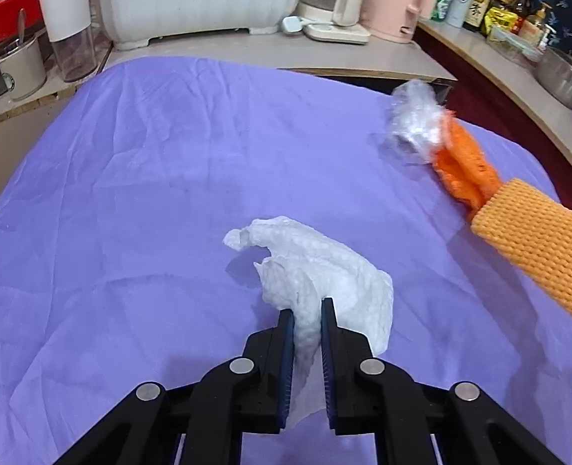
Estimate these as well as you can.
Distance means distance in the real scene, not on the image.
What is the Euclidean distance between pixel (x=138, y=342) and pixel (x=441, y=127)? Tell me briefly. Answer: I'd say 12.5 inches.
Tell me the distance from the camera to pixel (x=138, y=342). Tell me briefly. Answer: It's about 6.5 inches away.
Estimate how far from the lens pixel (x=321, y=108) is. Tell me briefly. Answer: About 12.5 inches.
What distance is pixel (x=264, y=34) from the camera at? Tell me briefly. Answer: I'd say 19.8 inches.
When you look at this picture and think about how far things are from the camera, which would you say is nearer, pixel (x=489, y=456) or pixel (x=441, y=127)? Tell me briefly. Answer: Should be pixel (x=489, y=456).
